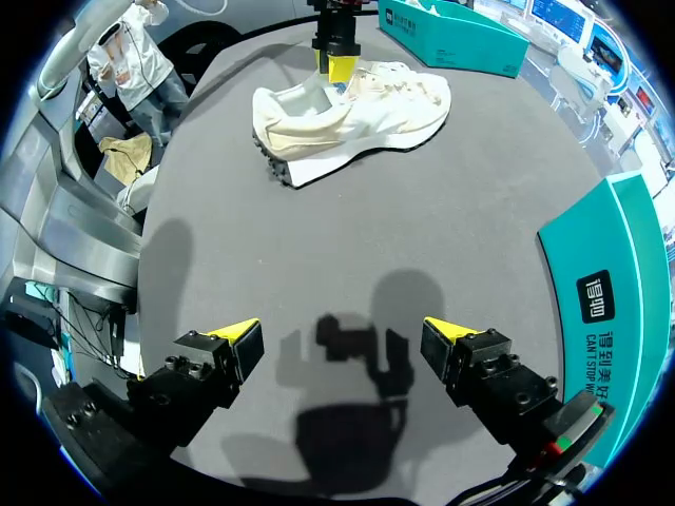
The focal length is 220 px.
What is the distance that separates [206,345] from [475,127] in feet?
1.350

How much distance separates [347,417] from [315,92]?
359 millimetres

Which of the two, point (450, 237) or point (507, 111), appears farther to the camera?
point (507, 111)

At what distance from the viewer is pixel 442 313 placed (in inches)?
7.95

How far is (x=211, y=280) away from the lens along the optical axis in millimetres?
240

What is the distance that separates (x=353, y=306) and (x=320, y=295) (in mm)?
36

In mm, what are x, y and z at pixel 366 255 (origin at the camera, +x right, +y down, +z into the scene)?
(25, 14, 232)

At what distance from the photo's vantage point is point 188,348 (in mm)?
61

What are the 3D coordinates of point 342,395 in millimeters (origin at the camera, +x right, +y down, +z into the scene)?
(0, 153, 184)

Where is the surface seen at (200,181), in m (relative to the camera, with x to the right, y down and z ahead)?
(-0.228, -0.098, 0.299)

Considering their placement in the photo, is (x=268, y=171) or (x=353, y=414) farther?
(x=268, y=171)

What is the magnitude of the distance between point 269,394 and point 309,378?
5.2 cm

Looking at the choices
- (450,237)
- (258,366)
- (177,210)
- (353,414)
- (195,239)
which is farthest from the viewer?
(177,210)

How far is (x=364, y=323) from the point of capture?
0.208m

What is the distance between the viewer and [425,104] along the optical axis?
0.771 ft

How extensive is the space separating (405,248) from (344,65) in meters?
0.196

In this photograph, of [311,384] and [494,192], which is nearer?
[311,384]

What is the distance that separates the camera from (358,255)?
9.16 inches

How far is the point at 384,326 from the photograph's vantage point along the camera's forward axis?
0.673 ft

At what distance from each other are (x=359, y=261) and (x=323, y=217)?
66mm

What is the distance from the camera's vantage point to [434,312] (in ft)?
0.668

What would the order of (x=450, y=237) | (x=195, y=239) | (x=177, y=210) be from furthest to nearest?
(x=177, y=210), (x=195, y=239), (x=450, y=237)

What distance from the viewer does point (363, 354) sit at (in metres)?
0.197
